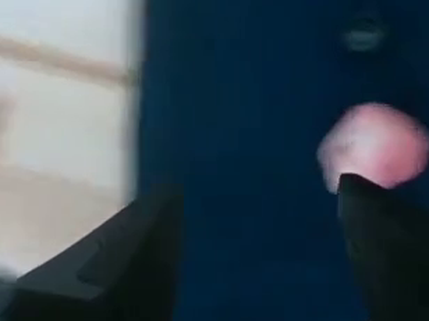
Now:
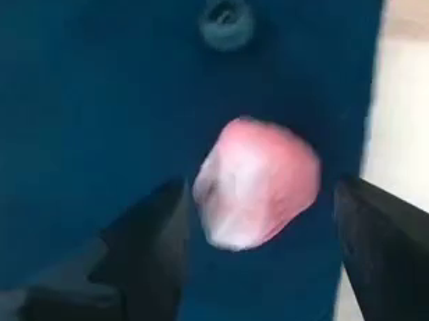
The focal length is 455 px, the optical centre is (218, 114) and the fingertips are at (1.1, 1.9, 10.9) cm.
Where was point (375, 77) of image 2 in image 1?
out of view
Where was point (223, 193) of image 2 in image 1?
[349, 155]
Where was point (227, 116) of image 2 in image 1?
[356, 102]
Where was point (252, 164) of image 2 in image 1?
[373, 136]
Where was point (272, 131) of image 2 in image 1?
[392, 115]
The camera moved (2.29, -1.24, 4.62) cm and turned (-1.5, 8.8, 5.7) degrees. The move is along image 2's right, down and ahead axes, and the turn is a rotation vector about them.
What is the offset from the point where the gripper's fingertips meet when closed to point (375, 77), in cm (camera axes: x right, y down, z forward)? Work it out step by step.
Match in image 1: out of view, so can't triangulate
Depth by eye ≈ 12.5 cm
Right of the camera = (x - centre x) × depth / focal length = (375 - 218) × 12.5 / 455 = 4.3 cm
Down from the camera = (y - centre y) × depth / focal length = (77 - 114) × 12.5 / 455 = -1.0 cm
Offset = (right, down, depth) - fingertips = (4.3, -1.0, 12.5) - (1.1, 1.9, 10.9) = (3.2, -2.9, 1.6) cm
If I closed now, would that point be between the fingertips? no
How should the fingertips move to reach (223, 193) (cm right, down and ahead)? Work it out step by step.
Match in image 1: (349, 155)
Lens distortion: small
With the camera's turn undone = (349, 155) rotated by (1.5, -8.8, -5.7) degrees = (279, 133)
Disparity in y = 133 - 193 = -60 px
Pixels from centre = 133 - 114 = 19 px
Depth = (focal length × move down - pixels from centre × move ahead) / disparity = (455 × (-1.24) - 19 × 4.62) / (-60) = (-564.2 - 87.78) / (-60) = -651.98 / (-60) = 10.9 cm
Right of the camera = (x - centre x) × depth / focal length = (223 - 218) × 10.9 / 455 = 0.1 cm
Down from the camera = (y - centre y) × depth / focal length = (193 - 114) × 10.9 / 455 = 1.9 cm
Offset = (right, down, depth) - fingertips = (0.1, 1.9, 10.9) - (1.1, 1.9, 10.9) = (-1.0, 0.0, 0.0) cm
If I closed now, would that point be between the fingertips? yes
